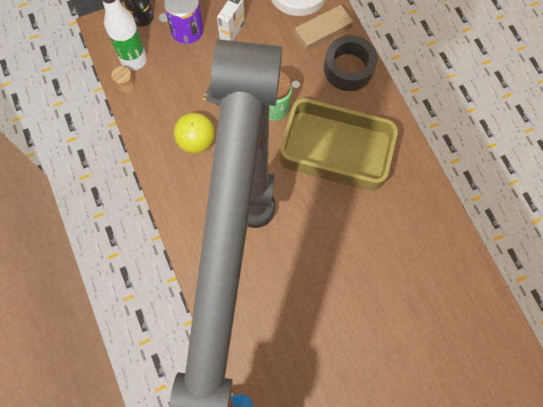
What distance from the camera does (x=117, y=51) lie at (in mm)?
1199

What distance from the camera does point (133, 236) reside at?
1893 millimetres

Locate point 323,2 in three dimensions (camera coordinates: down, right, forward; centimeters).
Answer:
(-46.4, 12.1, 130.9)

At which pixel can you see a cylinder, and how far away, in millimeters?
[123, 79], 1208 millimeters

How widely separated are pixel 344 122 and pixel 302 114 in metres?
0.092

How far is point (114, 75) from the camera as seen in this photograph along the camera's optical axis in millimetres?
1210

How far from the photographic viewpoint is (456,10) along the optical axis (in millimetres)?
2183

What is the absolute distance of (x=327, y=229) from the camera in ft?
3.809

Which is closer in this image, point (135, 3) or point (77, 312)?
point (135, 3)

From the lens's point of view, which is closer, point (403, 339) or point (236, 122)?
point (236, 122)

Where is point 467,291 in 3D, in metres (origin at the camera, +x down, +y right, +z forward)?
(0.175, 0.390, 1.128)

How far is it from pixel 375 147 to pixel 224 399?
0.712 meters

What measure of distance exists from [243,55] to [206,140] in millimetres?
590

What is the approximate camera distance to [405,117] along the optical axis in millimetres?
1240

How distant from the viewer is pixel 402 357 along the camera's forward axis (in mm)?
1088

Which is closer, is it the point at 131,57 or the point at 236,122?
the point at 236,122

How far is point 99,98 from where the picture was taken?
2.043 meters

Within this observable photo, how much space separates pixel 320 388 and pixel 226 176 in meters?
0.616
